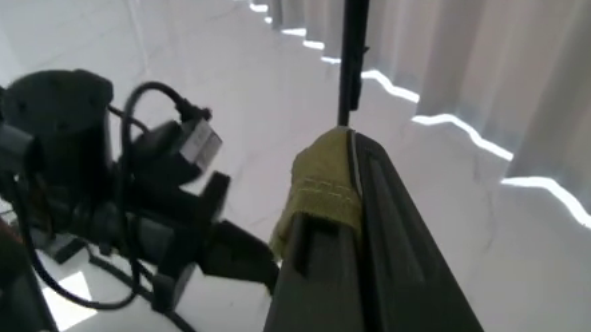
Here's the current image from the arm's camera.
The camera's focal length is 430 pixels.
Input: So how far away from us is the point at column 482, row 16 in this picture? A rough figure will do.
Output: approximately 1.31 m
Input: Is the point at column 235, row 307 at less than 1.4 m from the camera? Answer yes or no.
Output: yes
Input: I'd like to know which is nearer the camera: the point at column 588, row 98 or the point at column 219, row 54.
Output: the point at column 588, row 98
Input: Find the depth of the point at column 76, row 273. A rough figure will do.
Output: approximately 1.12 m
